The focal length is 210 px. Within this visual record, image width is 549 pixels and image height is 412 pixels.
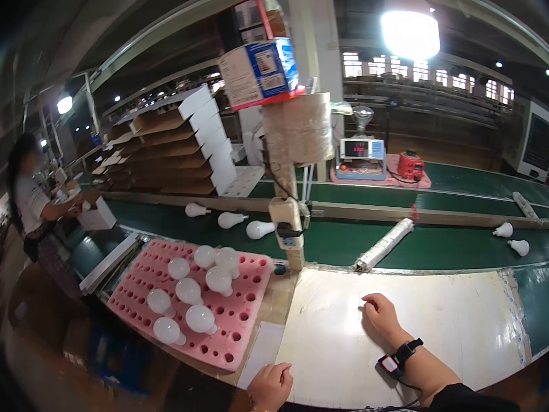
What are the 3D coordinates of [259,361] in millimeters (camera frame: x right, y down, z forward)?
(-43, 368, 399)

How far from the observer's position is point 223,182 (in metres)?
0.993

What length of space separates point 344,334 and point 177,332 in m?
0.402

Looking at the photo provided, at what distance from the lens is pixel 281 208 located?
43.6 cm

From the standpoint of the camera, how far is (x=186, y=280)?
1.600 ft

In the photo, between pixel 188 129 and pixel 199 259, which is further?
pixel 188 129

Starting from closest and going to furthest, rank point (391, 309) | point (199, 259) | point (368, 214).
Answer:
1. point (391, 309)
2. point (199, 259)
3. point (368, 214)

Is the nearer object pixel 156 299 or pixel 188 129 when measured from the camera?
pixel 156 299

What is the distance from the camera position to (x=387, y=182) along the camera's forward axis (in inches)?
35.72

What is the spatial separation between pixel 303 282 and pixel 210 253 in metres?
0.273

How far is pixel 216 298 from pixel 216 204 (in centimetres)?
52.8

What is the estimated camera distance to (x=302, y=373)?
0.364 metres

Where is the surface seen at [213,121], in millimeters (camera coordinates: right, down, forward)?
(-280, -383, 874)

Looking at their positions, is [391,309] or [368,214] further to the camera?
[368,214]

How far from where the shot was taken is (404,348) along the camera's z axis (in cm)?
30.6

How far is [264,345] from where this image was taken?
43.5 centimetres

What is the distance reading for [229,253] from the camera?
56.0cm

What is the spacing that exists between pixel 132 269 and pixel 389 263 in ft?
3.046

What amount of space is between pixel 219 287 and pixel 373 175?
834 millimetres

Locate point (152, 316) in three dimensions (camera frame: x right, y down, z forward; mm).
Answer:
(-365, 323, 482)

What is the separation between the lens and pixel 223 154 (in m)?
0.964

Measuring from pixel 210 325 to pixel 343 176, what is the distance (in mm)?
829

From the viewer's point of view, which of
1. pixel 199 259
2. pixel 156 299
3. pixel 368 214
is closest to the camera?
pixel 156 299
